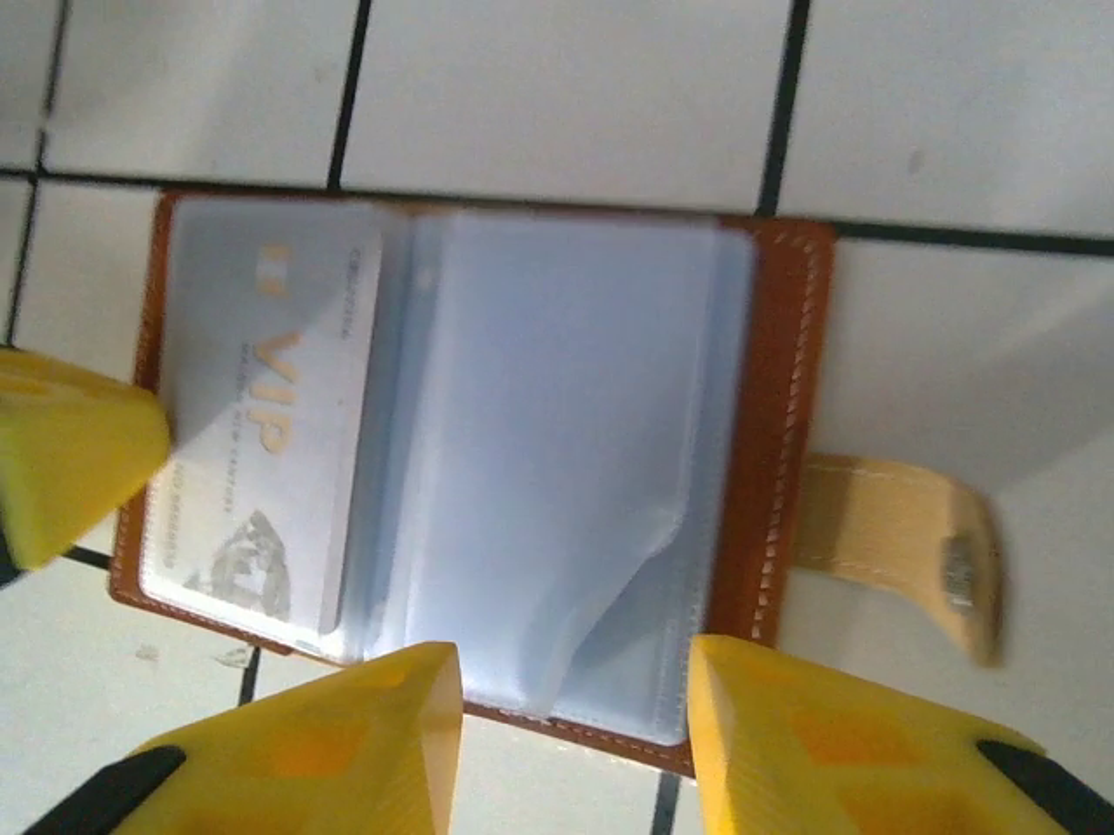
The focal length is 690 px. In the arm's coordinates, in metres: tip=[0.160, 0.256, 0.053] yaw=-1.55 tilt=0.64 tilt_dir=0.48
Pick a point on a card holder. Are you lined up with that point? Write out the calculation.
Card holder: pixel (589, 670)
Going straight down, the gripper lands at: (633, 626)
Gap right in the image ~ -0.009 m
Gap up in the image ~ -0.009 m
Image right, in the arm's axes = (cos(yaw), sin(yaw)) = (cos(-1.55), sin(-1.55)) = (0.021, -1.000)
Image up, in the arm's axes = (-sin(yaw), cos(yaw)) = (1.000, 0.021)
Move = gap right * image right + gap up * image up = -0.009 * (0.021, -1.000) + (-0.009) * (1.000, 0.021) = (-0.009, 0.009) m
Goal = tip + move = (0.160, 0.256) + (-0.009, 0.009) = (0.151, 0.265) m
Distance to move = sqrt((-0.009)**2 + 0.009**2) = 0.013 m
Lined up (within 0.02 m)? 0.013 < 0.02, so yes
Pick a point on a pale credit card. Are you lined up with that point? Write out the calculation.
Pale credit card: pixel (272, 279)
Going straight down, the gripper lands at: (633, 626)
Gap right in the image ~ -0.075 m
Gap up in the image ~ 0.073 m
Image right, in the arm's axes = (cos(yaw), sin(yaw)) = (cos(-1.55), sin(-1.55)) = (0.021, -1.000)
Image up, in the arm's axes = (-sin(yaw), cos(yaw)) = (1.000, 0.021)
Move = gap right * image right + gap up * image up = -0.075 * (0.021, -1.000) + 0.073 * (1.000, 0.021) = (0.071, 0.077) m
Goal = tip + move = (0.160, 0.256) + (0.071, 0.077) = (0.231, 0.333) m
Distance to move = sqrt(0.071**2 + 0.077**2) = 0.105 m
Lined up (within 0.02 m)? 0.105 >= 0.02, so no
